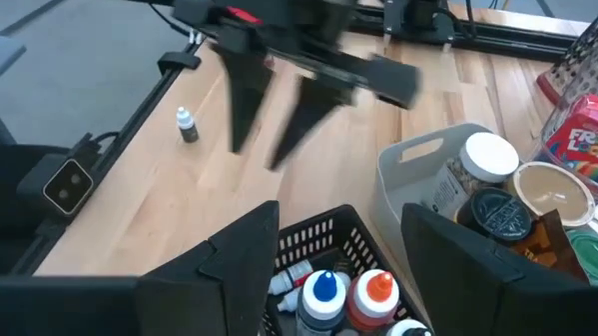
Which way across the photo must the white cap at (489, 156) be dragged so that it reaches the bottle at (320, 312)? Answer right or left.
=> left
In the photo, which way is away from the bottle at (320, 312) for the gripper, vertically speaking?
=> up
Direction check: does moving the white cap at (489, 156) to the basket at (331, 237) mean going left or right in the image?
=> left
Measured from the camera, is the basket at (331, 237) farther or closer than the bottle at (320, 312)?
=> farther
